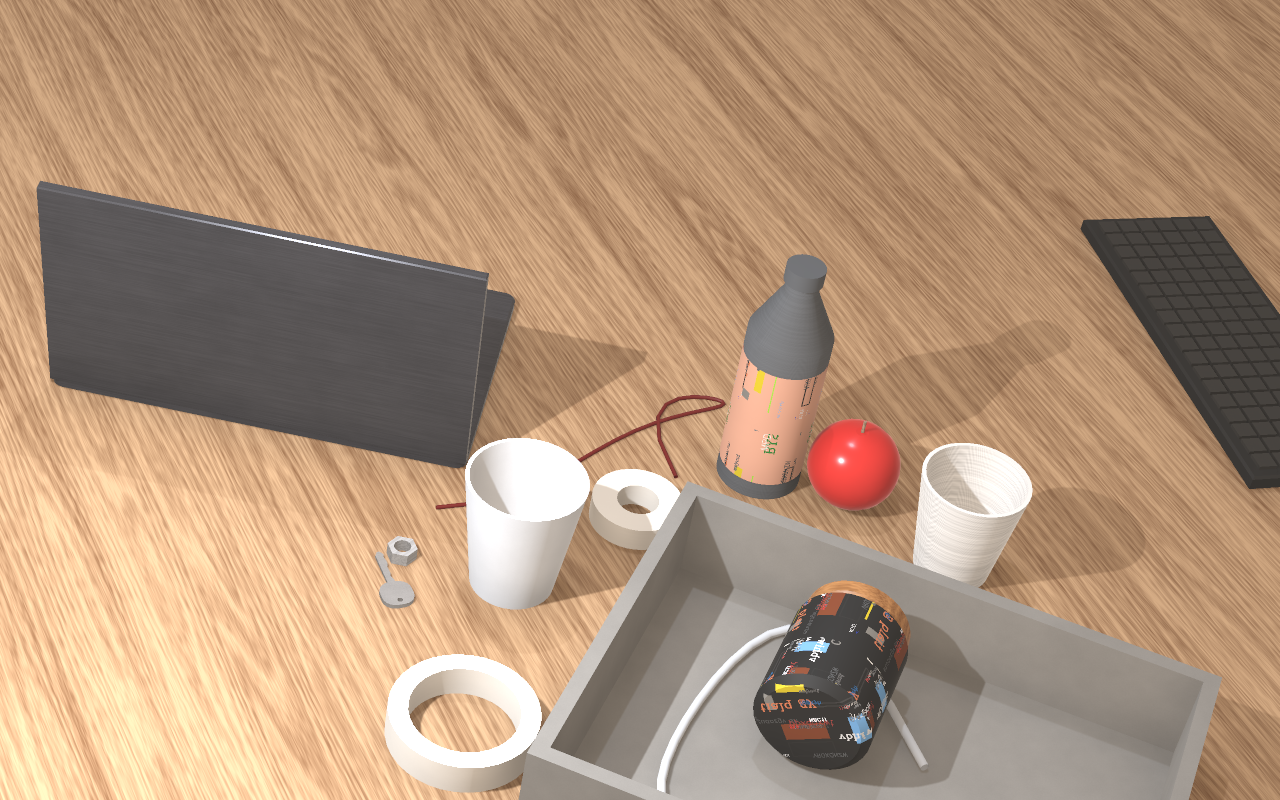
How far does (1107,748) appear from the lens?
1.736 meters

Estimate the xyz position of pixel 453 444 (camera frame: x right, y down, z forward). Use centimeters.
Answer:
(-14.0, 3.3, 184.5)

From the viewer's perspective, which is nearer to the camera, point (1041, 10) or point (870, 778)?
point (870, 778)

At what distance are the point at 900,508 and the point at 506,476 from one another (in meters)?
0.333

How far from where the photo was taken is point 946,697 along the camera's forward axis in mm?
1751

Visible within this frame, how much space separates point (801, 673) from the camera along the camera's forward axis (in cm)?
163.1

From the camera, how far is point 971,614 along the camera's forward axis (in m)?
1.739

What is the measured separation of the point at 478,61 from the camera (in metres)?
2.322

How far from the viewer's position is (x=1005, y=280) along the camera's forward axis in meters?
2.173

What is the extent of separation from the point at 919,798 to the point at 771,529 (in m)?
0.222

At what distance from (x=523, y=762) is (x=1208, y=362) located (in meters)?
0.781

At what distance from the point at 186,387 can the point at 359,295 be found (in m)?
0.186

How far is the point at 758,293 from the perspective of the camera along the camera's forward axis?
2.101m

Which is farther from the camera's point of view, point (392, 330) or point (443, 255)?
point (443, 255)

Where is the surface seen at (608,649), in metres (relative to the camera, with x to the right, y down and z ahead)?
(-0.021, 0.166, 1.639)

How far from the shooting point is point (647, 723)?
168.7 cm

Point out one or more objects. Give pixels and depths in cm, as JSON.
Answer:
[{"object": "nut", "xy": [403, 546], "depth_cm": 178.5}]
